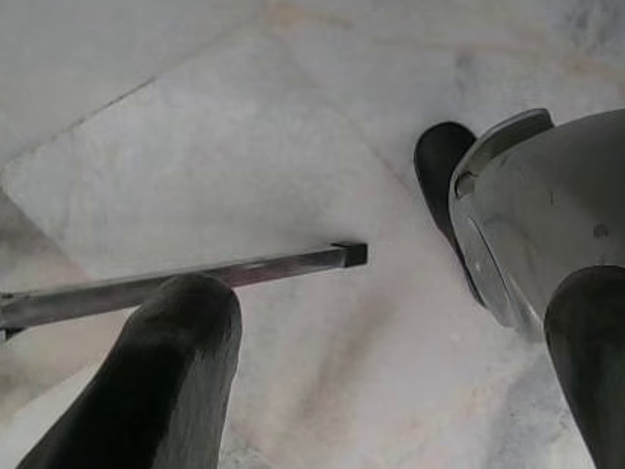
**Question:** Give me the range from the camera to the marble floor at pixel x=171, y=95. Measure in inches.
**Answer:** 24.0 inches.

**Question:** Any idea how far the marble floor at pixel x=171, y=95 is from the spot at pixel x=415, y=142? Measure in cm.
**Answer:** 24.5 centimetres.

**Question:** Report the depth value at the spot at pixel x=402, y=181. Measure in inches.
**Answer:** 23.4 inches.

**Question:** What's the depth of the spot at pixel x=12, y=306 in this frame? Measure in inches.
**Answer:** 14.3 inches.

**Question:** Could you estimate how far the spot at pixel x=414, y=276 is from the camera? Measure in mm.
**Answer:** 605 millimetres.

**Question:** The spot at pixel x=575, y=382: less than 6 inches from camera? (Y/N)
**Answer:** Y.

